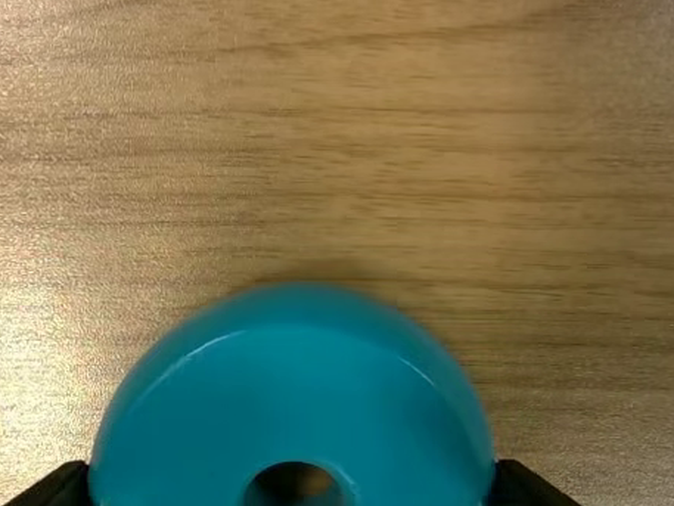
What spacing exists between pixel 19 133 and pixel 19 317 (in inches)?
1.21

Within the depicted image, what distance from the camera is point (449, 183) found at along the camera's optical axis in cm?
9.5

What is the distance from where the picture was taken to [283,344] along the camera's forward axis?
0.256 feet

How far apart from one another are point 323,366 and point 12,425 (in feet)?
0.195

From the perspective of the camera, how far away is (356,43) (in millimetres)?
91

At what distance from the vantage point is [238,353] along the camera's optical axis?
0.078 metres

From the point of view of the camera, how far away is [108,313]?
94 millimetres

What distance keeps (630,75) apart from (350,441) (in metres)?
0.072

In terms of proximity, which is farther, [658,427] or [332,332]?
[658,427]

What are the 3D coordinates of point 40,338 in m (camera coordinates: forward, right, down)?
(0.093, -0.051, 0.015)

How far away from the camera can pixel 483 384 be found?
100 mm

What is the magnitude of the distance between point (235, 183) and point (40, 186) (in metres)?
0.032

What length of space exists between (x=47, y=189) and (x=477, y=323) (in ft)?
0.245

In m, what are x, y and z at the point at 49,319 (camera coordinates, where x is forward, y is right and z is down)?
(0.093, -0.049, 0.011)

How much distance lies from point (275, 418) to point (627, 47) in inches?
3.10

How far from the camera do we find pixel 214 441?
0.078 metres

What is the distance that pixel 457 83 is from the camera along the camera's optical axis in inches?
3.68

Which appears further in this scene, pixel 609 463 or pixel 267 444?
pixel 609 463

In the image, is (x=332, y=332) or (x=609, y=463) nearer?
(x=332, y=332)

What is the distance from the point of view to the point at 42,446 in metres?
0.096

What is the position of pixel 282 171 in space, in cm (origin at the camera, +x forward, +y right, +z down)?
(9.3, -0.9, -1.3)
